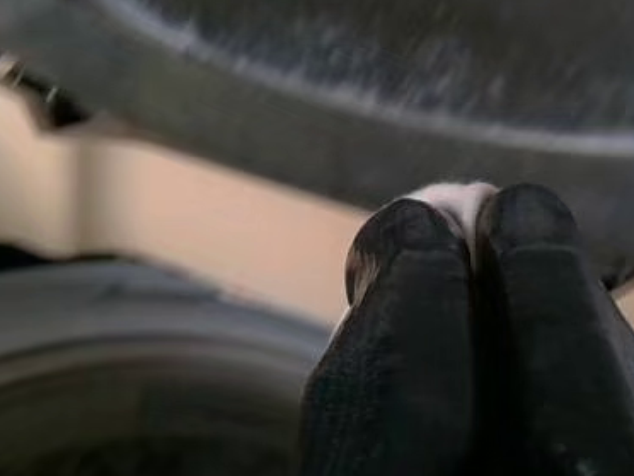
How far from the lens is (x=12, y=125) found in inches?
13.90

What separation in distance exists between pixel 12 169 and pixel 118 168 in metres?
0.053

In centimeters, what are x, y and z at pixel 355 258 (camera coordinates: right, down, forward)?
(0.5, 0.3, 9.0)

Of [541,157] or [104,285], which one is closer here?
[541,157]

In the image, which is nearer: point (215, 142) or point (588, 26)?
point (588, 26)

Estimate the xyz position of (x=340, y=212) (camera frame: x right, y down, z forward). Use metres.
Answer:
(0.011, -0.012, 0.322)

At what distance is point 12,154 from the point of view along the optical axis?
36.0cm

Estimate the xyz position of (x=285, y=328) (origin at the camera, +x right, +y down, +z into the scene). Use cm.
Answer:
(-1.6, 4.9, 39.0)

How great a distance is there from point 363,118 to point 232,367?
0.596ft

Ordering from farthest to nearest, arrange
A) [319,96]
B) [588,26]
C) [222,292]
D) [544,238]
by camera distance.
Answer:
[222,292]
[319,96]
[588,26]
[544,238]

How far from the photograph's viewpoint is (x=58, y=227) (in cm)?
38.2

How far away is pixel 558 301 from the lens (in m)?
0.064

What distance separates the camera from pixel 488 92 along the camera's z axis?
0.281 meters

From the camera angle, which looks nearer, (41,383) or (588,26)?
(588,26)

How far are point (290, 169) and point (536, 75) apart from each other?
11.7cm

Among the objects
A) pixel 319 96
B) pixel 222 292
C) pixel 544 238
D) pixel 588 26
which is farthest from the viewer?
pixel 222 292

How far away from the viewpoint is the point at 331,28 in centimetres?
29.8

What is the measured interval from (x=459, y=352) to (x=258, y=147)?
10.49 inches

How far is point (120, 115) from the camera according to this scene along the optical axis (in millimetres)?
339

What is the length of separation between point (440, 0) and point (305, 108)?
76mm

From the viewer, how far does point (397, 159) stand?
300 mm

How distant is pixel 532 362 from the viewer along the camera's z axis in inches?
2.34

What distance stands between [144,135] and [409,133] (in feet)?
0.438
